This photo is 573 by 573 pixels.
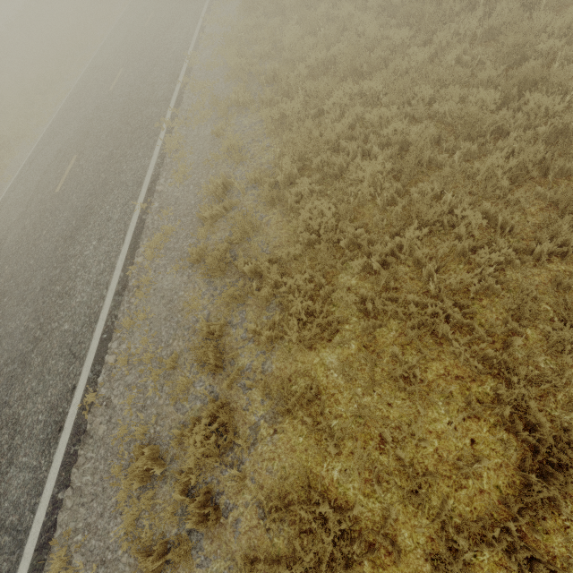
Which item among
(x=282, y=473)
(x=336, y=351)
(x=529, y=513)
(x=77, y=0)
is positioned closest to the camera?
(x=529, y=513)

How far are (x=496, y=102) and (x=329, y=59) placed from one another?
4.67 metres

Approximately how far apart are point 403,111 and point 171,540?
8511mm

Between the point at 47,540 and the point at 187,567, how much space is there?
2441mm

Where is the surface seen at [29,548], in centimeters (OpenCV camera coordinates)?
(-381, 388, 425)

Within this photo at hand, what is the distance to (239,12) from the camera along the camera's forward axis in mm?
11758

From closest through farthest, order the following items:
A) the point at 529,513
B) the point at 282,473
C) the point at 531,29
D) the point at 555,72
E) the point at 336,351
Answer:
the point at 529,513
the point at 282,473
the point at 336,351
the point at 555,72
the point at 531,29

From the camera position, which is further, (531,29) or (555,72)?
(531,29)

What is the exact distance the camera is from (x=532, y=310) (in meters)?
3.64

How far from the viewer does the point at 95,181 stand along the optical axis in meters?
8.70

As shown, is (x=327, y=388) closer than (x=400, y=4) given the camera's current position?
Yes

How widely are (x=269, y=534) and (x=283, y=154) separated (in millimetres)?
6881

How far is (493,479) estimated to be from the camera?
3236 millimetres

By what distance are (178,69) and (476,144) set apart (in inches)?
436

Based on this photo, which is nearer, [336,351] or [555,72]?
[336,351]

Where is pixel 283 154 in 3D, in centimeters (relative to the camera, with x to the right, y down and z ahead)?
(-7, -306, 663)

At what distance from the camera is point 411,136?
5.35 metres

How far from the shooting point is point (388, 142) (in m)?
5.95

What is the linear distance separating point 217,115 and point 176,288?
5920mm

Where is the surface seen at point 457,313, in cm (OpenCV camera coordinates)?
(240, 38, 404)

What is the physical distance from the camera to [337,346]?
450cm

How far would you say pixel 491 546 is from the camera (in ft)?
9.56

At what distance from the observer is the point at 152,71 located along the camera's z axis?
11477 mm
